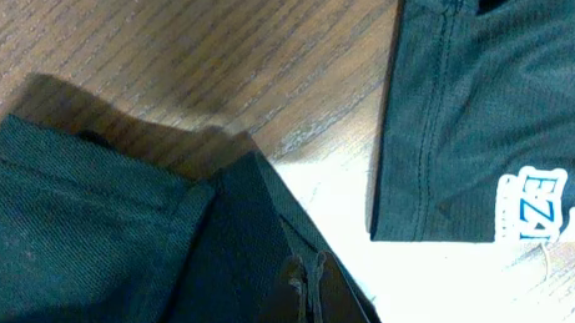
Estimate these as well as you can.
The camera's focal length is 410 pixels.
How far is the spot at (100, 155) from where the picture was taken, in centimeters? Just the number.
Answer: 14.6
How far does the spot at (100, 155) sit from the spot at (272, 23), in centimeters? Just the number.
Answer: 7.7
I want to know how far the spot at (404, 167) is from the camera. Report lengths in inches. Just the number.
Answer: 6.0
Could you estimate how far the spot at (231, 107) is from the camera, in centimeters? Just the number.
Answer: 15.0
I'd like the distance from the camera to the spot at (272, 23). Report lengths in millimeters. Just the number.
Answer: 142
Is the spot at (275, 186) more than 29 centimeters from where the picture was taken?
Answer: No
